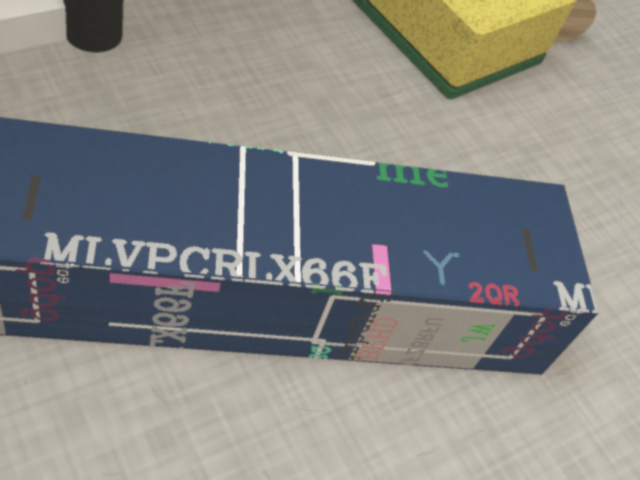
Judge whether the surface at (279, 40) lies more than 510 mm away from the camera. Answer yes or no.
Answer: no
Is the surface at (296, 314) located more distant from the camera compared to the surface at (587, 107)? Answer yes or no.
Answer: no
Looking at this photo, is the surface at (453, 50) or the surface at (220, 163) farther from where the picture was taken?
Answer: the surface at (453, 50)
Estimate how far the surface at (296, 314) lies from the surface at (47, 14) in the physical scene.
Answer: 147 mm
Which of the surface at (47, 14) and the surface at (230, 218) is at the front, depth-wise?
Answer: the surface at (230, 218)
